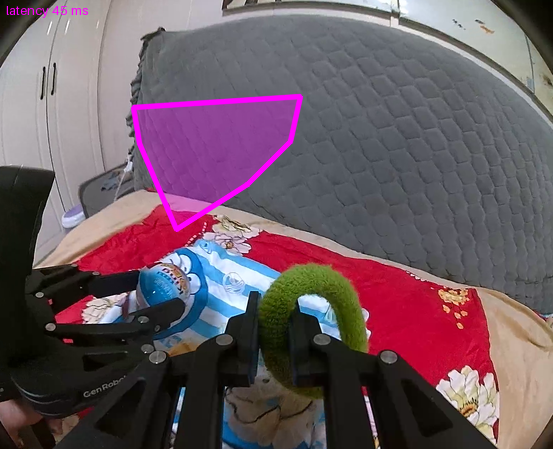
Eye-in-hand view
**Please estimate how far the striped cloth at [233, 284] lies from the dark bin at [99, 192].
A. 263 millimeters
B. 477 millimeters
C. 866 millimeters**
C

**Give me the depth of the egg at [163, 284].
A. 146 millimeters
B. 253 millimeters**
A

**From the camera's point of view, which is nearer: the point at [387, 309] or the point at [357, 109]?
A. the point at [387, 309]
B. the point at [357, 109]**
A

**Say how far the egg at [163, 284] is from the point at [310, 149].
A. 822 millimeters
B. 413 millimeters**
B

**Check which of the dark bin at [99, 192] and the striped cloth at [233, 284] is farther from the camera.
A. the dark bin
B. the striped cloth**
A

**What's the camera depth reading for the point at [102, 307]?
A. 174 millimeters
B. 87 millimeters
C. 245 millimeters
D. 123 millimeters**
C

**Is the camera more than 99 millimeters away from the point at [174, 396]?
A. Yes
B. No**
B

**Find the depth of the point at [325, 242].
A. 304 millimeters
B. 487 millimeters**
B

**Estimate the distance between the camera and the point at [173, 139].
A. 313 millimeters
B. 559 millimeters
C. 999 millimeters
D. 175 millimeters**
B

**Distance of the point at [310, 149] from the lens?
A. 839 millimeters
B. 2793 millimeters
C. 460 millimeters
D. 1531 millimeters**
C

